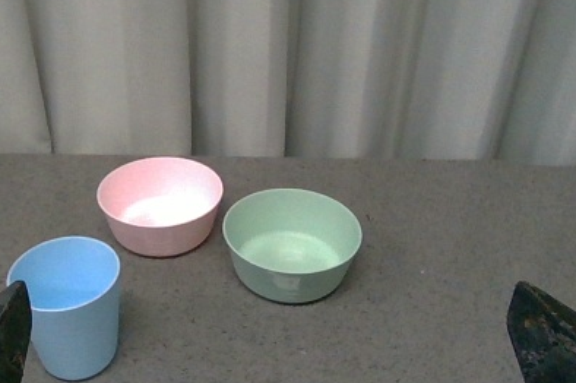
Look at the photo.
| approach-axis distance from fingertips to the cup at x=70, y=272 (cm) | 26.8 |
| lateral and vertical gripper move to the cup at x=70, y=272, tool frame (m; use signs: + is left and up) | [0.115, -0.224] |
